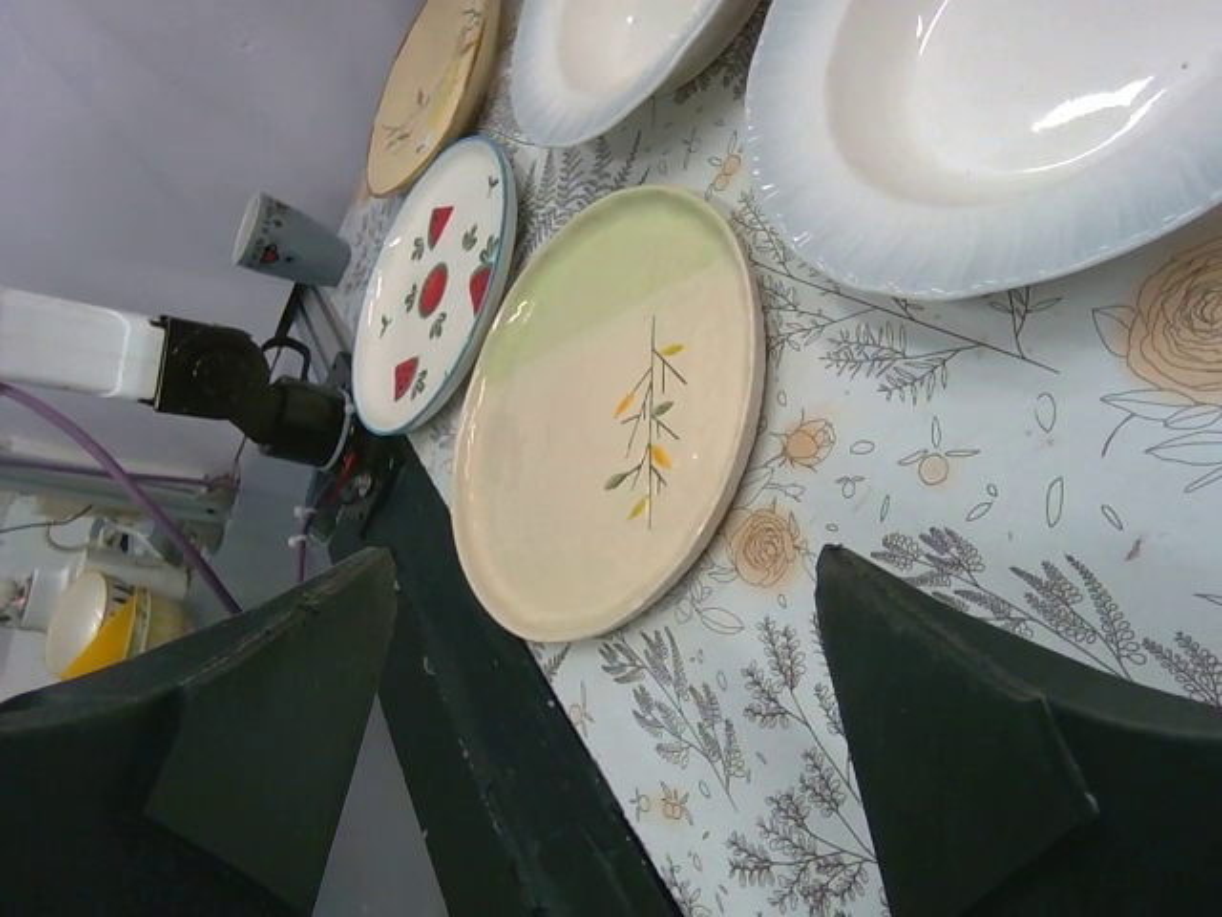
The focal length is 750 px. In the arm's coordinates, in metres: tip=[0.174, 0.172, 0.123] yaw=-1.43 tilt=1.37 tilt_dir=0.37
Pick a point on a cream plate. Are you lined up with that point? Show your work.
Cream plate: pixel (613, 405)
Going straight down, the gripper lands at: (895, 631)
Gap right in the image ≈ -0.111 m
Gap up in the image ≈ 0.112 m
Image right, in the arm's axes = (cos(yaw), sin(yaw)) = (cos(-1.43), sin(-1.43)) = (0.140, -0.990)
Image up, in the arm's axes = (-sin(yaw), cos(yaw)) = (0.990, 0.140)
Move = gap right × image right + gap up × image up = -0.111 × (0.140, -0.990) + 0.112 × (0.990, 0.140) = (0.095, 0.126) m
Goal = tip + move = (0.174, 0.172) + (0.095, 0.126) = (0.269, 0.298) m
Length of the move = √(0.095² + 0.126²) = 0.158 m
Lined up (within 0.02 m)? 0.158 ≥ 0.02, so no
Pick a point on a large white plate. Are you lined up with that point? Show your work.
Large white plate: pixel (592, 58)
Going straight down, the gripper lands at: (895, 631)
Gap right in the image ≈ -0.109 m
Gap up in the image ≈ 0.310 m
Image right, in the arm's axes = (cos(yaw), sin(yaw)) = (cos(-1.43), sin(-1.43)) = (0.140, -0.990)
Image up, in the arm's axes = (-sin(yaw), cos(yaw)) = (0.990, 0.140)
Move = gap right × image right + gap up × image up = -0.109 × (0.140, -0.990) + 0.310 × (0.990, 0.140) = (0.292, 0.151) m
Goal = tip + move = (0.174, 0.172) + (0.292, 0.151) = (0.466, 0.323) m
Length of the move = √(0.292² + 0.151²) = 0.329 m
Lined up (within 0.02 m)? 0.329 ≥ 0.02, so no
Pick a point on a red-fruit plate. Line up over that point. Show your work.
Red-fruit plate: pixel (434, 291)
Going straight down, the gripper lands at: (895, 631)
Gap right in the image ≈ -0.291 m
Gap up in the image ≈ 0.268 m
Image right, in the arm's axes = (cos(yaw), sin(yaw)) = (cos(-1.43), sin(-1.43)) = (0.140, -0.990)
Image up, in the arm's axes = (-sin(yaw), cos(yaw)) = (0.990, 0.140)
Move = gap right × image right + gap up × image up = -0.291 × (0.140, -0.990) + 0.268 × (0.990, 0.140) = (0.225, 0.326) m
Goal = tip + move = (0.174, 0.172) + (0.225, 0.326) = (0.399, 0.498) m
Length of the move = √(0.225² + 0.326²) = 0.396 m
Already lined up (within 0.02 m)? 0.396 ≥ 0.02, so no
